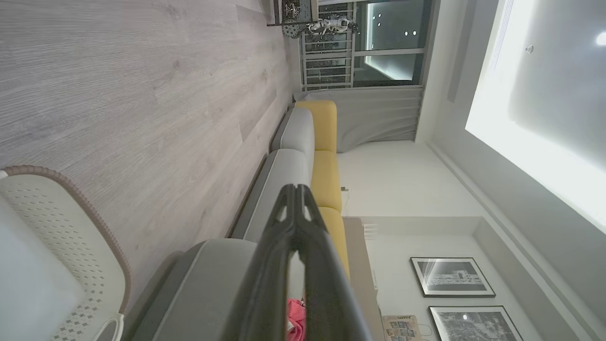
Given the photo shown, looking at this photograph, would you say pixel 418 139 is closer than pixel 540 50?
No

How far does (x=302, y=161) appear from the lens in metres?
1.850

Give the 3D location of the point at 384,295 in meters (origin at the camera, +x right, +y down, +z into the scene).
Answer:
(0.749, 1.201, 2.052)

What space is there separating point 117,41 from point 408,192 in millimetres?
3013

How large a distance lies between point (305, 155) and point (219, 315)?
155.2cm

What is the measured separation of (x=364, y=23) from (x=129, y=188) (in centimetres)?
394.9

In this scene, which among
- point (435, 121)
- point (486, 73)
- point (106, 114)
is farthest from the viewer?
point (435, 121)

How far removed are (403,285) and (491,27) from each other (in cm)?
327.1

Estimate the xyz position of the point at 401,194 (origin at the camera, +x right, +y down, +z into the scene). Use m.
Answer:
(1.233, 0.401, 2.828)

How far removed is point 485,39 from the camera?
290.1cm

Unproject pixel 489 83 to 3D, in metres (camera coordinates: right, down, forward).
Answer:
(2.337, -0.976, 2.784)

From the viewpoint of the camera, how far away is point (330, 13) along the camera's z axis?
323.3 cm

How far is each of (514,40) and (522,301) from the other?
8.870 ft

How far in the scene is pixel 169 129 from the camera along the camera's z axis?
2.484 feet

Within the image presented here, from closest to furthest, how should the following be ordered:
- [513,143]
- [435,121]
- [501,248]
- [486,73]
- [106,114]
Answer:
[106,114] → [501,248] → [513,143] → [486,73] → [435,121]

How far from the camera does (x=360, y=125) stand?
3844 mm

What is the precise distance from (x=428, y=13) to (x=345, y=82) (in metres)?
1.562

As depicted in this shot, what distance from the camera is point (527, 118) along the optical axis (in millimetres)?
2243

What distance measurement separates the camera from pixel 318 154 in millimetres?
3110

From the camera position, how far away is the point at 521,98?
2362mm

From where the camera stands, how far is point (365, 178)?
316.8 cm

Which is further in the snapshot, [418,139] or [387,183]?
[418,139]
